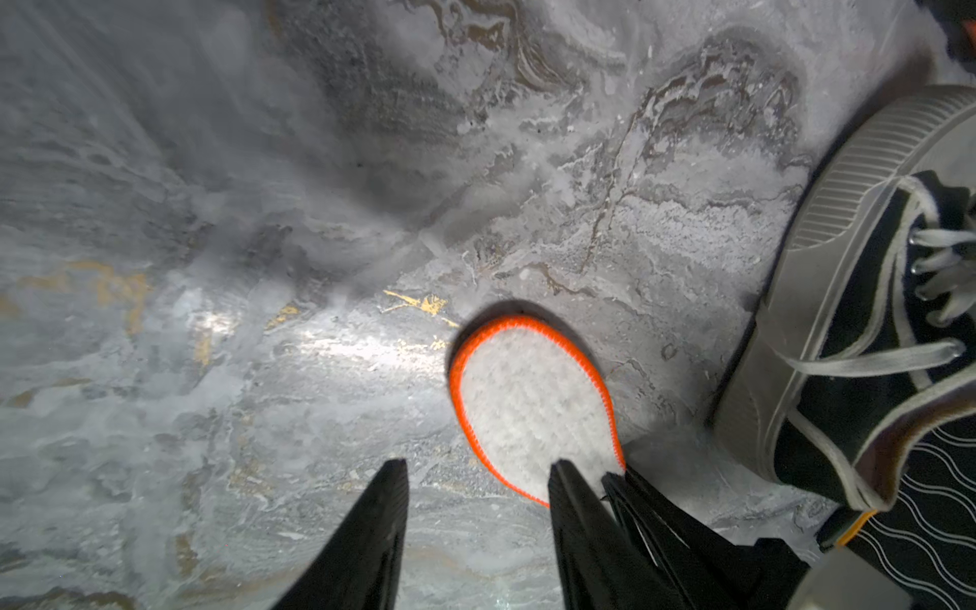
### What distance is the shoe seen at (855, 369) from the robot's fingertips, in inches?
8.4

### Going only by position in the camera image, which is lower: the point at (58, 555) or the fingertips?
the point at (58, 555)

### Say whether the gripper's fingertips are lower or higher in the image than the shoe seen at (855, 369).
lower

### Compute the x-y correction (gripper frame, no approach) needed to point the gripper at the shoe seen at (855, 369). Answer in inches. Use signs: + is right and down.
7.8, 1.1

